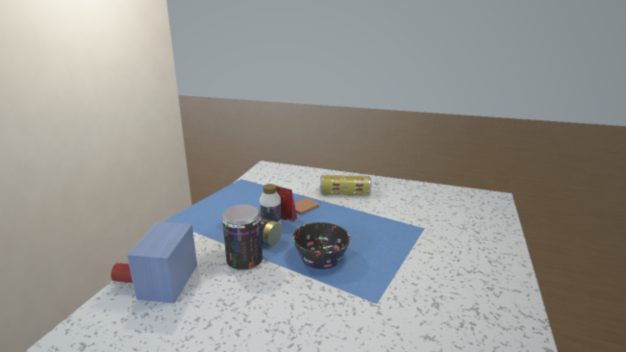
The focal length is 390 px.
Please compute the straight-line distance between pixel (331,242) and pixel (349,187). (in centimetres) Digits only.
24.3
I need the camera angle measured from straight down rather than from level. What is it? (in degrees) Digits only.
67
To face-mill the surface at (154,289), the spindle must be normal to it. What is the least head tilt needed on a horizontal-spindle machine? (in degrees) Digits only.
0
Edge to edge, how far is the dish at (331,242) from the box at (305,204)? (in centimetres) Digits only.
12.7
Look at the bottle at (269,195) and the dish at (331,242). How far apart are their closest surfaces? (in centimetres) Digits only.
9.1
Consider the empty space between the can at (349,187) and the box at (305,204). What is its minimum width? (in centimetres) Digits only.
4.4
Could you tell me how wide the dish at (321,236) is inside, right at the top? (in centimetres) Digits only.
10.9
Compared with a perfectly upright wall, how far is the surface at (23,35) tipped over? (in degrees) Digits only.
0
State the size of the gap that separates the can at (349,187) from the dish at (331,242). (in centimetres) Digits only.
21.6
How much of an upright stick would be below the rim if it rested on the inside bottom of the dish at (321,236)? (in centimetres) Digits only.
4.1
